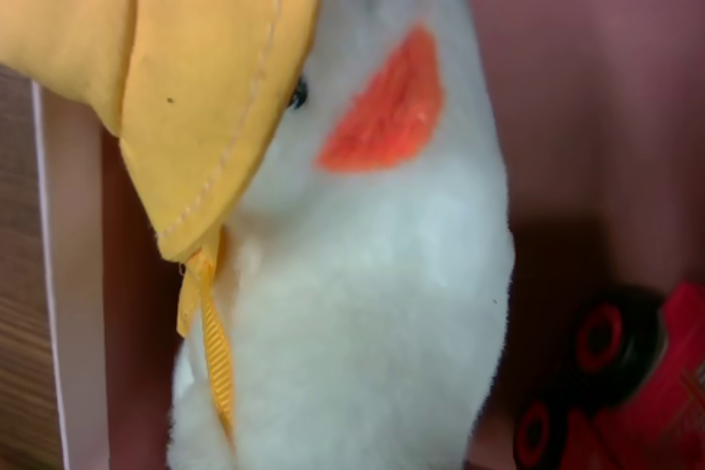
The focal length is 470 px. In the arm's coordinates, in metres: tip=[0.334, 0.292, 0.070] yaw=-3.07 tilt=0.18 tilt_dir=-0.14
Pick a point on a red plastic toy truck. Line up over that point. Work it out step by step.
Red plastic toy truck: at (652, 436)
Going straight down, the gripper lands at: (368, 271)
Gap right in the image ≈ 0.077 m
Gap up in the image ≈ -0.017 m
Image right, in the arm's axes = (cos(yaw), sin(yaw)) = (cos(-3.07), sin(-3.07)) = (-0.997, -0.072)
Image up, in the arm's axes = (-sin(yaw), cos(yaw)) = (0.072, -0.997)
Move = gap right × image right + gap up × image up = 0.077 × (-0.997, -0.072) + (-0.017) × (0.072, -0.997) = (-0.078, 0.011) m
Goal = tip + move = (0.334, 0.292) + (-0.078, 0.011) = (0.256, 0.303) m
Distance to move = √((-0.078)² + 0.011²) = 0.079 m
Lined up before the move (within 0.02 m)? 0.079 ≥ 0.02, so no
